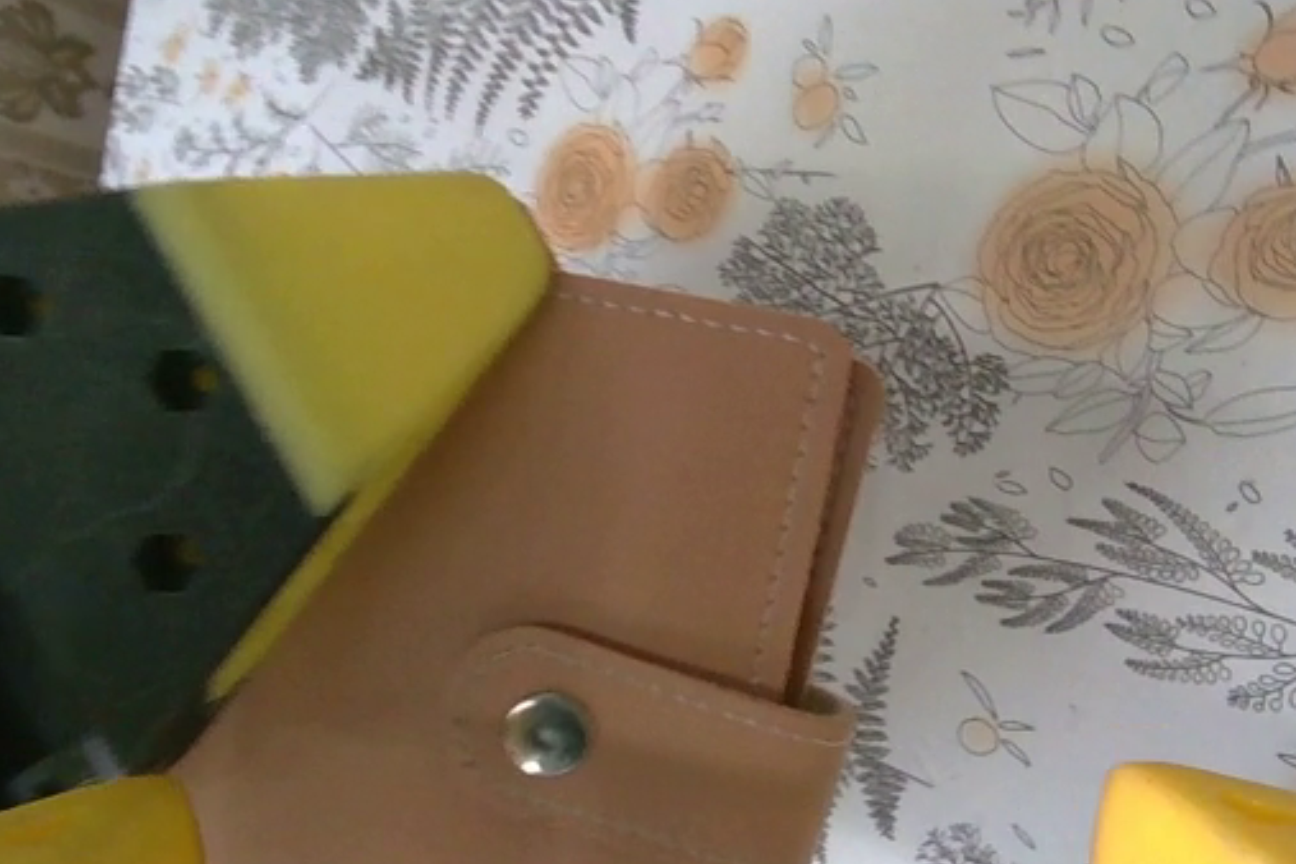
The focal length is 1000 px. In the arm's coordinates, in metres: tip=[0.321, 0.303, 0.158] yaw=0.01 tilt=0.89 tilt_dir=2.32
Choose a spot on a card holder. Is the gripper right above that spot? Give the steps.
Card holder: pixel (578, 673)
Spot straight below the gripper: (742, 797)
Offset right in the picture ≈ -0.015 m
Offset up in the picture ≈ 0.013 m
Picture right, in the arm's axes = (cos(yaw), sin(yaw)) = (cos(0.01), sin(0.01)) = (1.000, 0.010)
Picture up, in the arm's axes = (-sin(yaw), cos(yaw)) = (-0.010, 1.000)
Move = offset right * picture right + offset up * picture up = -0.015 * (1.000, 0.010) + 0.013 * (-0.010, 1.000) = (-0.015, 0.013) m
Target = tip + move = (0.321, 0.303) + (-0.015, 0.013) = (0.306, 0.316) m
Distance to move = sqrt((-0.015)^2 + 0.013^2) = 0.01985 m
Lined up (within 0.02 m)? 0.01985 < 0.02, so yes
